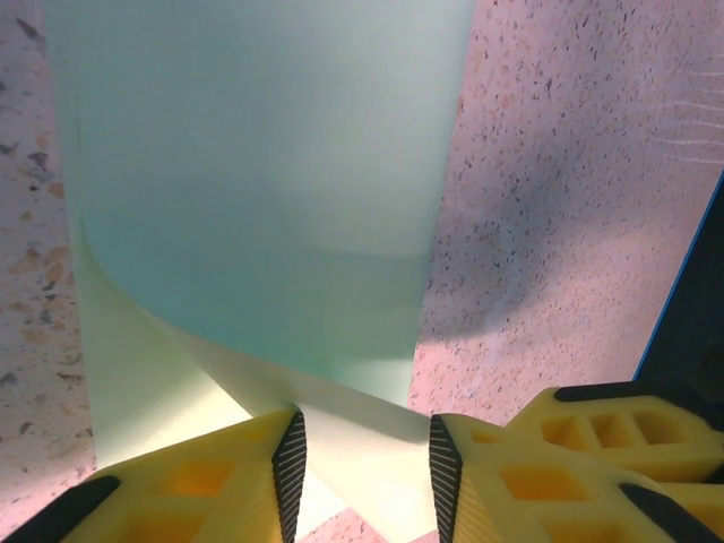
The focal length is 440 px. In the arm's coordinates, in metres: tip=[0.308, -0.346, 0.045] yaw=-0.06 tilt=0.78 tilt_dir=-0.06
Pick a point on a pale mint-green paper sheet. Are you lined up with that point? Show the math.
Pale mint-green paper sheet: pixel (255, 144)
Where the gripper would land, going straight down: (330, 402)
Gap right in the picture ≈ 0.000 m
Gap up in the picture ≈ 0.056 m
Picture right, in the arm's axes = (cos(yaw), sin(yaw)) = (cos(-0.06), sin(-0.06)) = (0.998, -0.060)
Picture up, in the arm's axes = (-sin(yaw), cos(yaw)) = (0.060, 0.998)
Move = gap right × picture right + gap up × picture up = 0.000 × (0.998, -0.060) + 0.056 × (0.060, 0.998) = (0.003, 0.056) m
Target = tip + move = (0.308, -0.346) + (0.003, 0.056) = (0.311, -0.290) m
Distance to move = √(0.003² + 0.056²) = 0.056 m
Lined up (within 0.02 m)? 0.056 ≥ 0.02, so no
